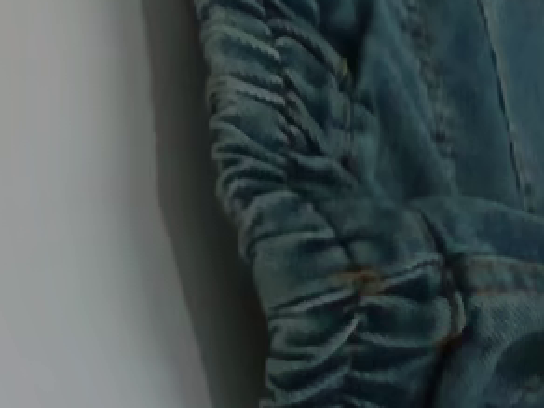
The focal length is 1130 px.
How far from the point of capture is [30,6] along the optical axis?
0.797 ft

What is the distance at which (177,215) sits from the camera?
0.256 meters

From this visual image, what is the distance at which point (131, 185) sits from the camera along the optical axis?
0.248m

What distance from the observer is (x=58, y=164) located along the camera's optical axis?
23.3 centimetres

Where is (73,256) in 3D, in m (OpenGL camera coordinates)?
(-0.040, -0.011, -0.227)

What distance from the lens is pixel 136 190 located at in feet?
0.815

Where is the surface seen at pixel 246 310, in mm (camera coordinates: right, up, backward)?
(-6, -25, -263)

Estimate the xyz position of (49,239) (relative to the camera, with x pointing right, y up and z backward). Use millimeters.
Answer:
(-44, -7, -224)

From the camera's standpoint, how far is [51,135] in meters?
0.235

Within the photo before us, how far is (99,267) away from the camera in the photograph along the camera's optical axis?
0.759 feet

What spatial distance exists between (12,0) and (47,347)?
0.075 m

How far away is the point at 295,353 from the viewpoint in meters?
0.236

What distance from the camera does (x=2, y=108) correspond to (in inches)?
8.93

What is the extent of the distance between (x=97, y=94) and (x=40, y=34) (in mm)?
18
